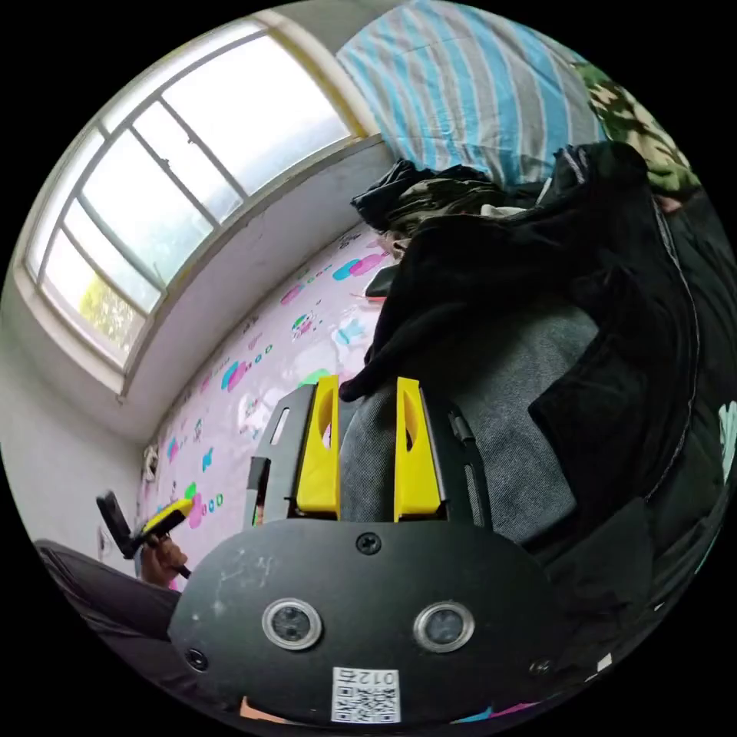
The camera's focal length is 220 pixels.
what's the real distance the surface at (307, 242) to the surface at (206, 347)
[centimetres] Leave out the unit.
136

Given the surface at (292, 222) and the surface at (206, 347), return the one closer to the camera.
surface at (292, 222)

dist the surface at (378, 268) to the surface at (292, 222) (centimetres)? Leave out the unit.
110

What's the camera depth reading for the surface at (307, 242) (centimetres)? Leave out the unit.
162

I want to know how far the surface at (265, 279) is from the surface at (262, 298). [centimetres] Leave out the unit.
18

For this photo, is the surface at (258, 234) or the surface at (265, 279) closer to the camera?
surface at (258, 234)

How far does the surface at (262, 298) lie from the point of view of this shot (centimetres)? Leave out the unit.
175

